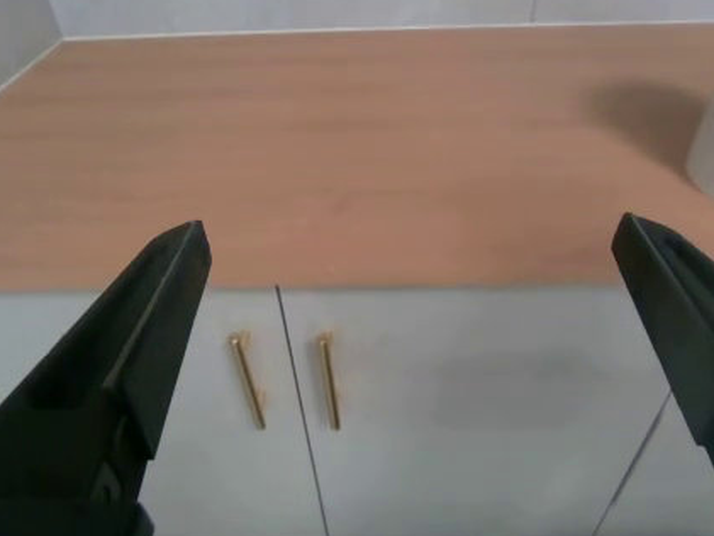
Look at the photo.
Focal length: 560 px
**From the viewpoint of this shot, is the spot at pixel (246, 480) under 14 in away?**
no

**What's the depth of the spot at pixel (457, 219) in this frame? Tell me briefly.**
Somewhere near 19.1 in.

**Can you estimate how far the spot at pixel (246, 480) is from the spot at pixel (29, 285)? Tell me briefly.**
About 15.4 in apart.

**Which object, the spot at pixel (177, 141) or the spot at pixel (328, 75), has more distance to the camera? Tell me briefly.**
Looks like the spot at pixel (328, 75).

**Could you figure out which of the spot at pixel (29, 285) and the spot at pixel (670, 489) is farther away? Answer in a sentence.**
The spot at pixel (670, 489) is deeper.

